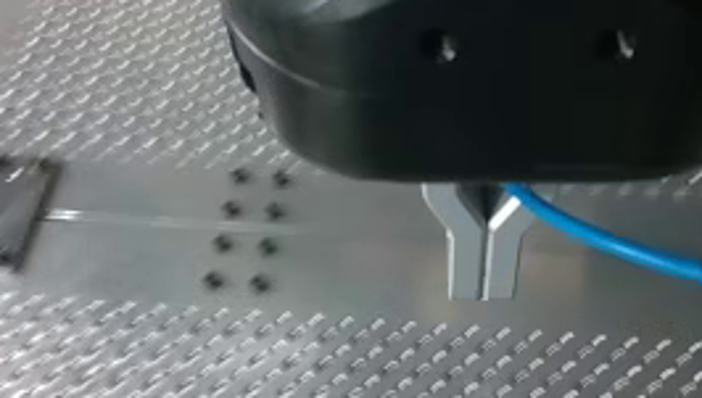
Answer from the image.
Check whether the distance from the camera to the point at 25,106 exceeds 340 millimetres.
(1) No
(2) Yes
(2) Yes
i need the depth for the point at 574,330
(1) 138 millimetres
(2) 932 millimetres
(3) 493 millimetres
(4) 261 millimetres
(3) 493 millimetres
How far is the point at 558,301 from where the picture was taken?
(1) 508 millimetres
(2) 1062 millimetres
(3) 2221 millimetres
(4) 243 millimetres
(1) 508 millimetres
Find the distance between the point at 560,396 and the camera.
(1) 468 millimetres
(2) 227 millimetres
(1) 468 millimetres
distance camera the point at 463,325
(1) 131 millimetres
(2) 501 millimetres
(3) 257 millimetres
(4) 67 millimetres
(2) 501 millimetres
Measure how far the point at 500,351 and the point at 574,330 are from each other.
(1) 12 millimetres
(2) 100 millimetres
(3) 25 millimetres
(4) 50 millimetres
(4) 50 millimetres
